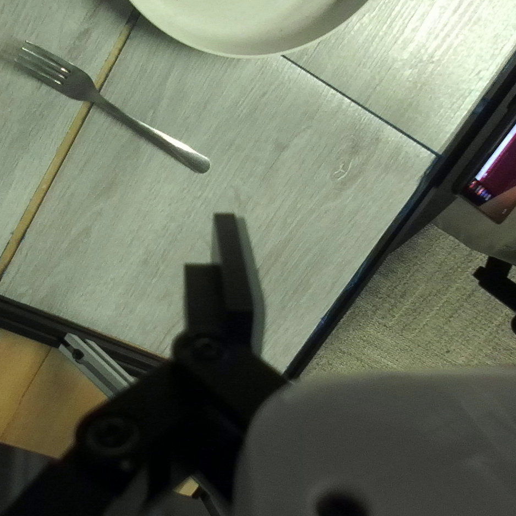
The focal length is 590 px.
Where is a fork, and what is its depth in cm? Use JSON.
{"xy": [56, 73], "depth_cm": 45.6}
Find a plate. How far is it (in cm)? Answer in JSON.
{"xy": [247, 1], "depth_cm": 45.9}
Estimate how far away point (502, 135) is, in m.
0.53
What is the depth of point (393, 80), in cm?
51.2
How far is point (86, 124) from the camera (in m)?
0.48
